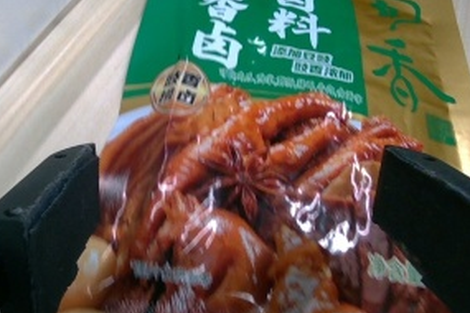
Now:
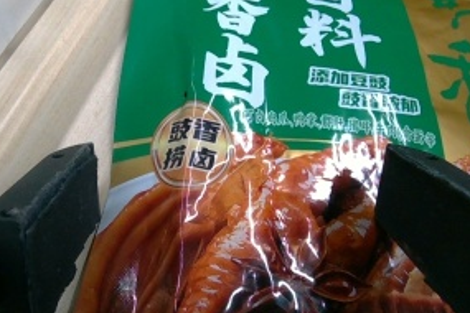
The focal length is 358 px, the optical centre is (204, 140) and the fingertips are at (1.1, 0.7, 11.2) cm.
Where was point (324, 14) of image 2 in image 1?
[290, 11]
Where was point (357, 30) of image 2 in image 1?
[314, 24]
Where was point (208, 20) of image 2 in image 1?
[201, 10]
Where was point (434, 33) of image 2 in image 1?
[375, 32]
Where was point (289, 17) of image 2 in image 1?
[263, 12]
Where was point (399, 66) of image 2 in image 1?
[342, 50]
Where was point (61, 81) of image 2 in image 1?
[93, 43]
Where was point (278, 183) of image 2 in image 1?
[240, 117]
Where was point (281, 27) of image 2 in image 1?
[255, 18]
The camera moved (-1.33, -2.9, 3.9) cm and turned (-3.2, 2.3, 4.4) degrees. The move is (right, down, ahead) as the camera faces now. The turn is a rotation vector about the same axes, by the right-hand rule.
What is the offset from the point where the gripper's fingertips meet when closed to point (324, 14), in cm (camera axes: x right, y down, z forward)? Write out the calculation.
In image 1: (290, 11)
Lens distortion: small
With the camera's turn undone = (290, 11) rotated by (3.2, -2.3, -4.4) degrees = (266, -17)
Shift in x = 266 - 324 = -58 px
Pixels from centre = 266 - 204 = 62 px
Depth = (focal length * move right - pixels from centre * move ahead) / shift = (358 * (-1.33) - 62 * 3.9) / (-58) = (-476.14 - 241.8) / (-58) = -717.94 / (-58) = 12.4 cm
Right of the camera = (x - centre x) * depth / focal length = (324 - 204) * 12.4 / 358 = 4.2 cm
Down from the camera = (y - centre y) * depth / focal length = (14 - 140) * 12.4 / 358 = -4.4 cm
Offset = (right, down, depth) - fingertips = (4.2, -4.4, 12.4) - (1.1, 0.7, 11.2) = (3.1, -5.1, 1.2) cm
Would the fingertips close on that exact spot? no
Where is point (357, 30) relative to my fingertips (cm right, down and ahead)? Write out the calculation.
In image 1: (314, 24)
Lens distortion: small
With the camera's turn undone = (314, 24) rotated by (3.2, -2.3, -4.4) degrees = (291, -5)
Shift in x = 291 - 357 = -66 px
Pixels from centre = 291 - 204 = 87 px
Depth = (focal length * move right - pixels from centre * move ahead) / shift = (358 * (-1.33) - 87 * 3.9) / (-66) = (-476.14 - 339.3) / (-66) = -815.44 / (-66) = 12.4 cm
Right of the camera = (x - centre x) * depth / focal length = (357 - 204) * 12.4 / 358 = 5.3 cm
Down from the camera = (y - centre y) * depth / focal length = (30 - 140) * 12.4 / 358 = -3.8 cm
Offset = (right, down, depth) - fingertips = (5.3, -3.8, 12.4) - (1.1, 0.7, 11.2) = (4.2, -4.5, 1.2) cm
Would the fingertips close on that exact spot? no
